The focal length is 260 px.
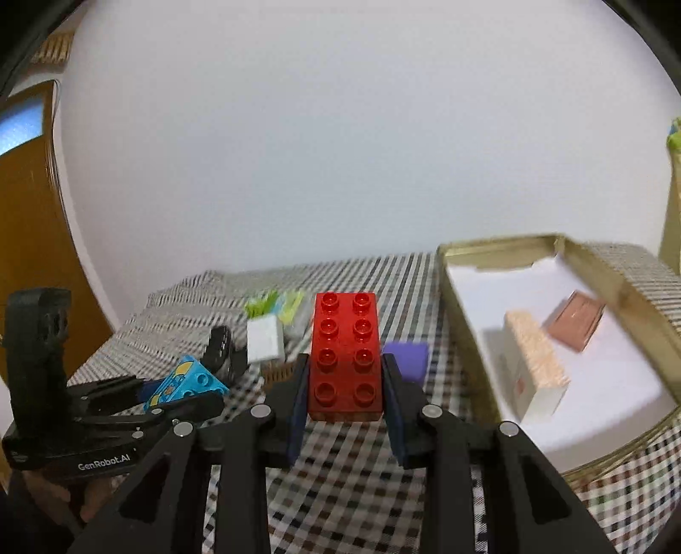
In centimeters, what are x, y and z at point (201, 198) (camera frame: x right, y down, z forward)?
(-31.7, -20.6, 49.8)

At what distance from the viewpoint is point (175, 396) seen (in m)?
0.135

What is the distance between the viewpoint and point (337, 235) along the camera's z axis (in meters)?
0.462

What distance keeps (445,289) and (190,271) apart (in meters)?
0.628

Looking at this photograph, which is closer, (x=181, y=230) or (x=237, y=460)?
(x=237, y=460)

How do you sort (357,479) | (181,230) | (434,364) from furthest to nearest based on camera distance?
(181,230)
(434,364)
(357,479)

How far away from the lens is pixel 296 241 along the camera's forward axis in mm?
492

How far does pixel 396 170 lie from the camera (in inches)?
14.92

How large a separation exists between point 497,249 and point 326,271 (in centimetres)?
27.9

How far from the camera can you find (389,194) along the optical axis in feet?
1.320

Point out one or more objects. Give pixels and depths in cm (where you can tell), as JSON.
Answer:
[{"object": "pale wooden-looking block", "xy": [536, 354], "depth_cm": 13.5}, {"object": "red brick", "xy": [346, 356], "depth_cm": 11.4}, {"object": "open cardboard box", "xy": [630, 294]}]

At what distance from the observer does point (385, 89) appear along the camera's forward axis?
0.311m

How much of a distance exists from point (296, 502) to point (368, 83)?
497 mm

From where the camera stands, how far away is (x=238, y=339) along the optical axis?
0.318 m

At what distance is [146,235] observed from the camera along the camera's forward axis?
0.606 metres

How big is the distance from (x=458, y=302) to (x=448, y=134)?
0.912ft

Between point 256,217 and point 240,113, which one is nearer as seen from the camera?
point 240,113

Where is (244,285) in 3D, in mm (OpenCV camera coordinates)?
(-197, -11, 492)
